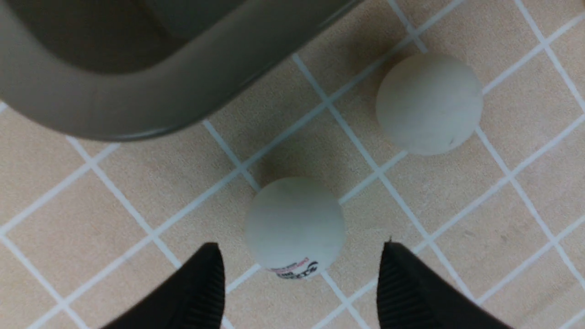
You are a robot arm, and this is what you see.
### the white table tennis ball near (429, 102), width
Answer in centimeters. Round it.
I'd estimate 4 centimeters.

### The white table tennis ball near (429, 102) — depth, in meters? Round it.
Close to 0.15 meters.

